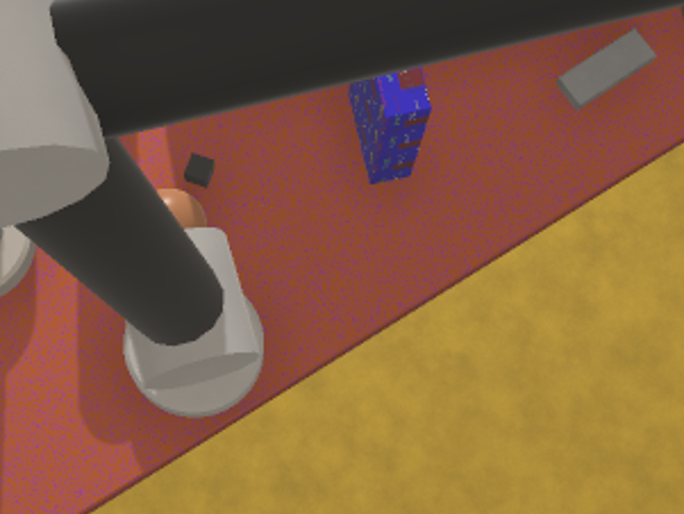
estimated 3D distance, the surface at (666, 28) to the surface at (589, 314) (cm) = 88
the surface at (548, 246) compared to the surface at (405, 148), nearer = surface at (405, 148)
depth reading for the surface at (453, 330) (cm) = 210
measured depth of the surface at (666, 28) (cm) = 129
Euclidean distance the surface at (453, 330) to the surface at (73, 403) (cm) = 100
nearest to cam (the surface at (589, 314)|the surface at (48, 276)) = surface at (48, 276)
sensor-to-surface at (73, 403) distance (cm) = 118
